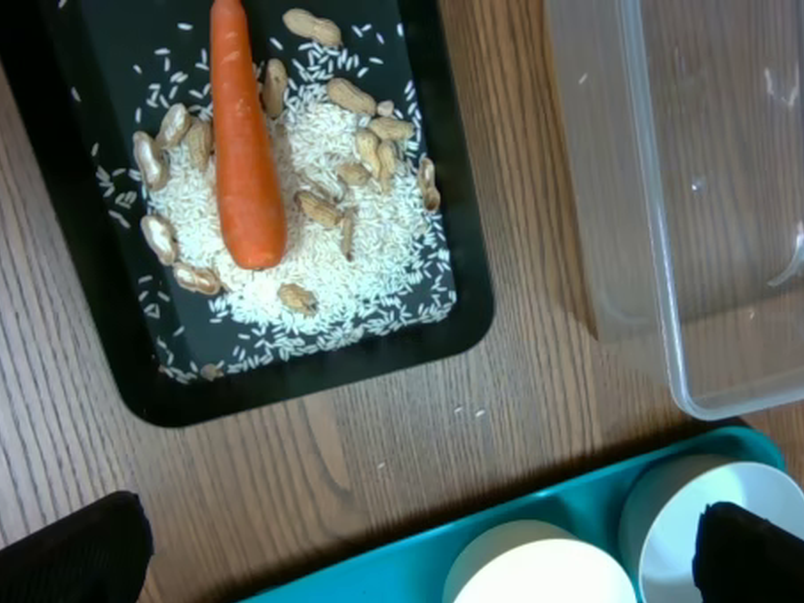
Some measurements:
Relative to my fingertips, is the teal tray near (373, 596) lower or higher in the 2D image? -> lower
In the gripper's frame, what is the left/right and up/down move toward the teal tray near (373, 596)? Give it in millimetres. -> left: 31, then down: 236
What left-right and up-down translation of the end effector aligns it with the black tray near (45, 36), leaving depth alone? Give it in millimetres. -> left: 175, then up: 74
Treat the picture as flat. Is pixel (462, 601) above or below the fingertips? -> below
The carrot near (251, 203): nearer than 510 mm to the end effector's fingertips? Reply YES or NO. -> YES
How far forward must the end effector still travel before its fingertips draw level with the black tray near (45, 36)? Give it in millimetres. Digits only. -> 223
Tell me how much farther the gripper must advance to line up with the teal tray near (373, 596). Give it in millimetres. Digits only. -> 172
